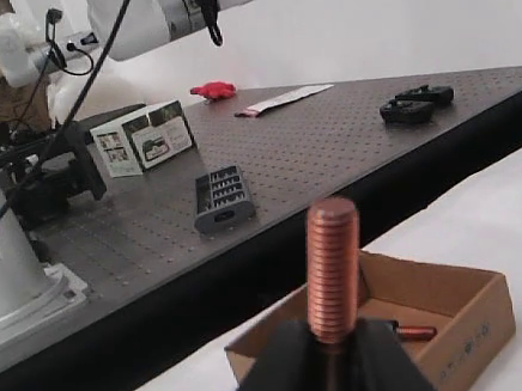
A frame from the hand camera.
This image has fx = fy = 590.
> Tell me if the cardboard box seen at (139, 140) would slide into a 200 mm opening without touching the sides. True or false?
True.
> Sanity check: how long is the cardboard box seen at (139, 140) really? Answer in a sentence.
Judging from the image, the cardboard box seen at (139, 140) is about 168 mm long.
